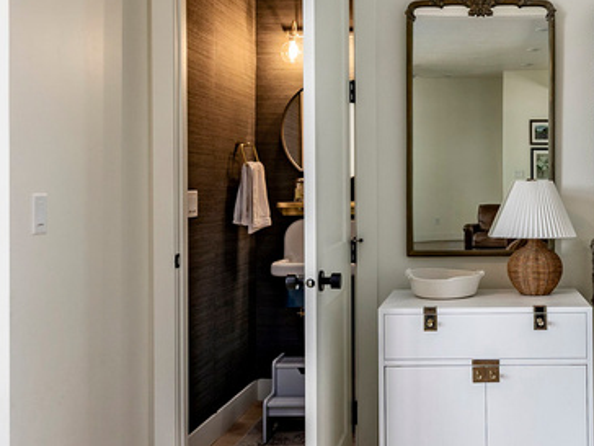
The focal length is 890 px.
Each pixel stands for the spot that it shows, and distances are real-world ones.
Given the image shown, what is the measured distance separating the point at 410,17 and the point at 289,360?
1.72 metres

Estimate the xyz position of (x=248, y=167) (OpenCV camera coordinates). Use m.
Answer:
(-0.22, -0.28, 4.54)

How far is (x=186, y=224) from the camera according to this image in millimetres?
3604

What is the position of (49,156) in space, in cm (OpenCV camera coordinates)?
(-67, -19, 265)

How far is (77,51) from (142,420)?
53.3 inches

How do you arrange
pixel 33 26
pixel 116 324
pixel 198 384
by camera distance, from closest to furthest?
pixel 33 26 → pixel 116 324 → pixel 198 384

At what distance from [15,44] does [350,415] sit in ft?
5.53

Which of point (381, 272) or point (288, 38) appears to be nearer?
point (381, 272)

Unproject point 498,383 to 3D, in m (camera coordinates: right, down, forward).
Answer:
(0.61, 0.49, 2.68)

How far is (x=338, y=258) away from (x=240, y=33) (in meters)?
2.02

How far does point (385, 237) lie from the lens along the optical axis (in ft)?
10.7

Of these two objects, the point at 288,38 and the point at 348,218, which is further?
the point at 288,38

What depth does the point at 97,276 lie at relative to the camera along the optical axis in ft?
9.85

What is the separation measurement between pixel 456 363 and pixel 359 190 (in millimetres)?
822

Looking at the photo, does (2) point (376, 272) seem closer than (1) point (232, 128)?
Yes

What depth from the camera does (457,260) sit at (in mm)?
3241

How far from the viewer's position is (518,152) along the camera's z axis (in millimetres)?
3133

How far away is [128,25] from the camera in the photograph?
3234mm

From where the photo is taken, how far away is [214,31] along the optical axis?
4137 mm

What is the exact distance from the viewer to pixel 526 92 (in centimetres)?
312

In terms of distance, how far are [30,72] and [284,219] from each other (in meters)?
2.61

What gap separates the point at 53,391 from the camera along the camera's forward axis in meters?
2.71

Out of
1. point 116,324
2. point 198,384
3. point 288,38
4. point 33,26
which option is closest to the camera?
point 33,26
